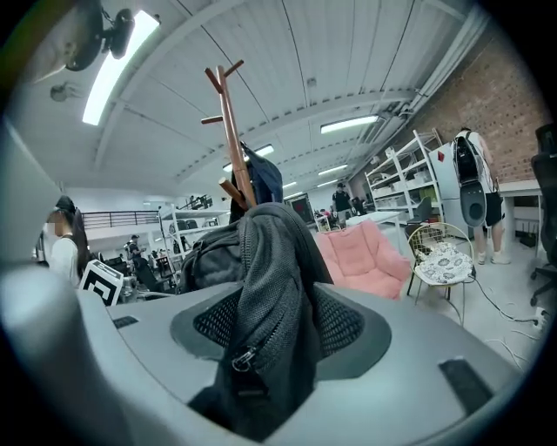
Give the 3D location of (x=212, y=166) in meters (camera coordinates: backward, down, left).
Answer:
(-3.013, -1.410, 1.679)

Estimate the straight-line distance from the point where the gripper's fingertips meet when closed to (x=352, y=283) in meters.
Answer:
1.167

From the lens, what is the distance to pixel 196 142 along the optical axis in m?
1.986

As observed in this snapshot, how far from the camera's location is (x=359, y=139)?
312.9cm

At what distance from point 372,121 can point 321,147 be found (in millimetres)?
1728

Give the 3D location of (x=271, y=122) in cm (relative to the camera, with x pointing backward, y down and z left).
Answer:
(-208.0, -183.3, 13.6)

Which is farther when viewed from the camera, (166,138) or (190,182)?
(190,182)

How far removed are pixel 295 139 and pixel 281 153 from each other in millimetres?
623

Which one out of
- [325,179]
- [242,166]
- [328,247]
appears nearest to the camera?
[242,166]

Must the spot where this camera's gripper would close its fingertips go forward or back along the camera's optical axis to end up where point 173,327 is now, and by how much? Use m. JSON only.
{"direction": "back", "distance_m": 0.050}

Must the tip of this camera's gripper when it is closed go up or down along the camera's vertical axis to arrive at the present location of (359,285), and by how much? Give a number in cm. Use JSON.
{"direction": "down", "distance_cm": 47.0}

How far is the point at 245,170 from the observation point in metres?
0.307

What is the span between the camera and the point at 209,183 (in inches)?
151.09

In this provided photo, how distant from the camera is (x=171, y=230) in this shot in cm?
225.9

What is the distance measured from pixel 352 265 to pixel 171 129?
3.057 m

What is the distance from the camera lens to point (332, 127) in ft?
6.841

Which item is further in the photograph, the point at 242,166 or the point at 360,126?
the point at 360,126

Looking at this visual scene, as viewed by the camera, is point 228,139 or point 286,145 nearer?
point 228,139

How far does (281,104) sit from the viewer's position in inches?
68.38

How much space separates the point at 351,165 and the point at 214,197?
212.93 inches

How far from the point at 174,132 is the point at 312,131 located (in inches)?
109.98

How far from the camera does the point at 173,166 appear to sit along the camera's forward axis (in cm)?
235.9

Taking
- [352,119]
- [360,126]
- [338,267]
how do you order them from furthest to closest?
[360,126] → [352,119] → [338,267]

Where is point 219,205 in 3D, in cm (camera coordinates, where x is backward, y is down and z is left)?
(-441.1, -59.6, 208.3)

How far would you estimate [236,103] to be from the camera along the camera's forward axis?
4.869 feet

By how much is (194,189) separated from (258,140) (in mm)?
2515

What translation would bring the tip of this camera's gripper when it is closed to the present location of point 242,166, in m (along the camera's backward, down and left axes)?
(-0.197, -0.189, 0.082)
